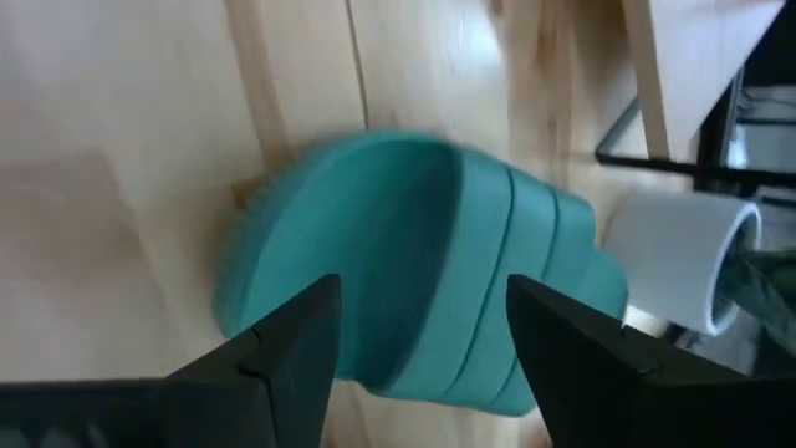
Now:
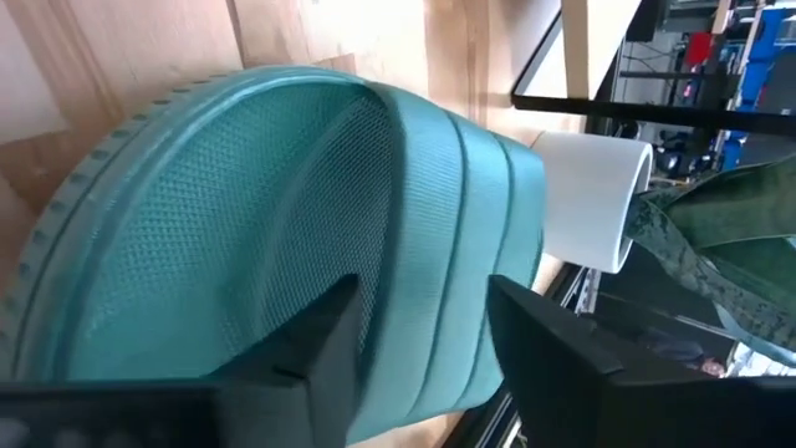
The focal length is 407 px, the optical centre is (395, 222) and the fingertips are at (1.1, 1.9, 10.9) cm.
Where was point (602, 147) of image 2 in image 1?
[695, 205]
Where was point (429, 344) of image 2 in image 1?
[469, 339]
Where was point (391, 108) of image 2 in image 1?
[457, 160]
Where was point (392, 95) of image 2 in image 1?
[460, 150]
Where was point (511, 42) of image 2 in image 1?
[596, 107]
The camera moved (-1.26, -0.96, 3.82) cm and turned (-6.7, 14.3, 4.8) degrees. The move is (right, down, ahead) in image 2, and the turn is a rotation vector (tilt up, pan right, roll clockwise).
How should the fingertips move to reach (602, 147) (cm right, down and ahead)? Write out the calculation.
In image 1: (695, 205)
Lens distortion: small
Corrected for the turn = (695, 205) rotated by (6.7, -14.3, -4.8) degrees = (559, 144)
Shift in x = 559 - 602 = -43 px
Pixels from centre = 559 - 395 = 164 px
Depth = (focal length · move right - pixels from centre · move ahead) / shift = (407 · (-1.26) - 164 · 3.82) / (-43) = (-512.82 - 626.48) / (-43) = -1139.3 / (-43) = 26.5 cm
Right of the camera = (x - centre x) · depth / focal length = (602 - 395) · 26.5 / 407 = 13.5 cm
Down from the camera = (y - centre y) · depth / focal length = (147 - 222) · 26.5 / 407 = -4.9 cm
From the fingertips = (right, down, depth) - fingertips = (13.5, -4.9, 26.5) - (1.1, 1.9, 10.9) = (12.4, -6.8, 15.6) cm
Would closing now pinch that exact spot? no
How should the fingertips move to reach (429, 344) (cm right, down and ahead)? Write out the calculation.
In image 1: (469, 339)
Lens distortion: small
Corrected for the turn = (469, 339) rotated by (6.7, -14.3, -4.8) degrees = (373, 285)
Shift in y = 285 - 344 = -59 px
Pixels from centre = 285 - 222 = 63 px
Depth = (focal length · move down - pixels from centre · move ahead) / shift = (407 · (-0.96) - 63 · 3.82) / (-59) = (-390.72 - 240.66) / (-59) = -631.38 / (-59) = 10.7 cm
Right of the camera = (x - centre x) · depth / focal length = (429 - 395) · 10.7 / 407 = 0.9 cm
Down from the camera = (y - centre y) · depth / focal length = (344 - 222) · 10.7 / 407 = 3.2 cm
From the fingertips = (right, down, depth) - fingertips = (0.9, 3.2, 10.7) - (1.1, 1.9, 10.9) = (-0.2, 1.3, -0.2) cm
Would closing now pinch that exact spot? maybe
